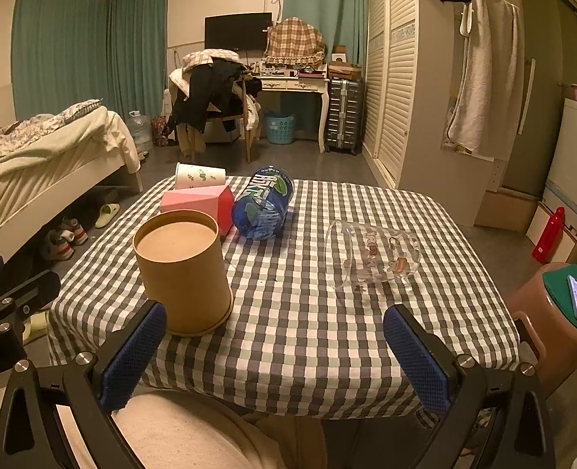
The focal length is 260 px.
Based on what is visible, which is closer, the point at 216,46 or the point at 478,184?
the point at 478,184

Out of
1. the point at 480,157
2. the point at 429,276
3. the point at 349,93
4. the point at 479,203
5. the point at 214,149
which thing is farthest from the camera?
the point at 214,149

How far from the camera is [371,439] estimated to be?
0.48 meters

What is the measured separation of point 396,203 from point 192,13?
3.14m

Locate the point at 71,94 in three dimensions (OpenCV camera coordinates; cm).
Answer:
(-250.4, -162.8, 189.1)

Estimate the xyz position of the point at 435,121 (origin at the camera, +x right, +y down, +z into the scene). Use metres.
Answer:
(0.753, -0.567, 1.082)

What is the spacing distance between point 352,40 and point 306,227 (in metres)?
2.65

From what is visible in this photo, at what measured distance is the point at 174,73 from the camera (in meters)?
1.50

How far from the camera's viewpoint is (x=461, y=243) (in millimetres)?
361

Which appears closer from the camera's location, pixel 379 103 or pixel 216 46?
pixel 379 103

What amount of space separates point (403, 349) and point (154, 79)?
3584 millimetres

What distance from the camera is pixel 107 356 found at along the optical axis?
0.201 ft

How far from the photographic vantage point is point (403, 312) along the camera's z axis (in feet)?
0.31

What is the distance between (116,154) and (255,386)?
1594 millimetres

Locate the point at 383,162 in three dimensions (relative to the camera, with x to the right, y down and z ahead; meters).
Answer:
(0.728, -0.544, 1.848)

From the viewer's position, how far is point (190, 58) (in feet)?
4.45

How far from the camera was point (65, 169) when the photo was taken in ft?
2.95

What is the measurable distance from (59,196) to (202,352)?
1254 mm

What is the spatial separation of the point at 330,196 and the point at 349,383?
13.34 inches

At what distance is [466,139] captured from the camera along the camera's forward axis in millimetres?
1066

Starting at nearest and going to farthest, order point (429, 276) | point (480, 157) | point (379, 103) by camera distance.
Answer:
1. point (429, 276)
2. point (480, 157)
3. point (379, 103)

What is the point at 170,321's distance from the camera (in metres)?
0.20

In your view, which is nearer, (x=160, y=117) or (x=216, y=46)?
(x=216, y=46)
